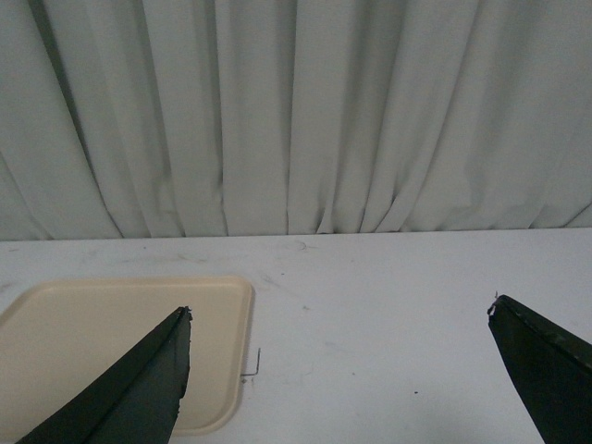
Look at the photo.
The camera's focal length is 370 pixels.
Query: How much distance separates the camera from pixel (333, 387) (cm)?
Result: The depth is 37 cm.
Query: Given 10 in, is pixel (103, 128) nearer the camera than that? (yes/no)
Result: no
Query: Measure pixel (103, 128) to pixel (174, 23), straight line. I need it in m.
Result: approx 0.18 m
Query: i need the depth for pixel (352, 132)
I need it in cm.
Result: 51 cm, roughly.
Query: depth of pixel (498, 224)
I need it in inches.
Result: The depth is 24 in.
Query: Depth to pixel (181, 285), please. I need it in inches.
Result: 20 in from the camera.
